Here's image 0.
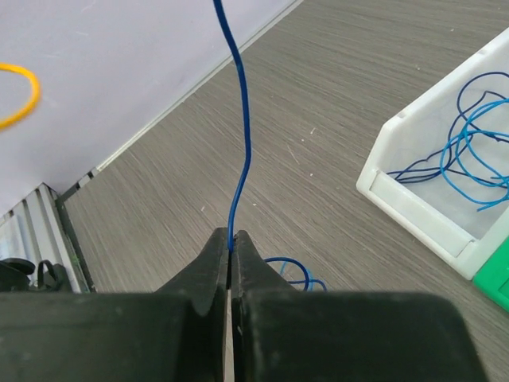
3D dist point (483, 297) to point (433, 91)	0.17 m
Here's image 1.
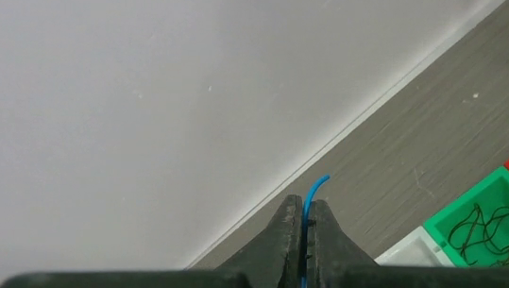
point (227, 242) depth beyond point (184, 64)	0.18 m
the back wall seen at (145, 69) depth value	0.51 m
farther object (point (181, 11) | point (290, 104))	point (290, 104)
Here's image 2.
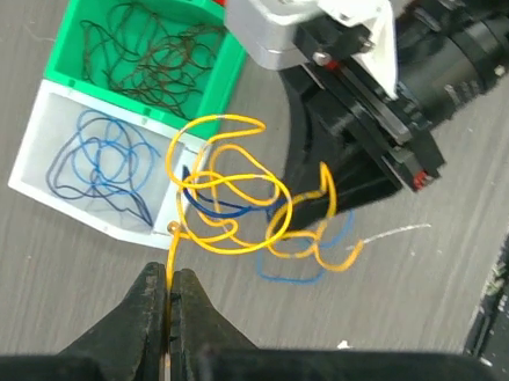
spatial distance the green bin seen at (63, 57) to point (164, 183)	0.17 m
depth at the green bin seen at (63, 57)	0.50 m
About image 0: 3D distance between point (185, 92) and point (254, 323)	0.64 m
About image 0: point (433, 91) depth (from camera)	0.30 m
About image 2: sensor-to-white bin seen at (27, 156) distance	0.50 m
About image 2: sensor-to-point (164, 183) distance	0.55 m
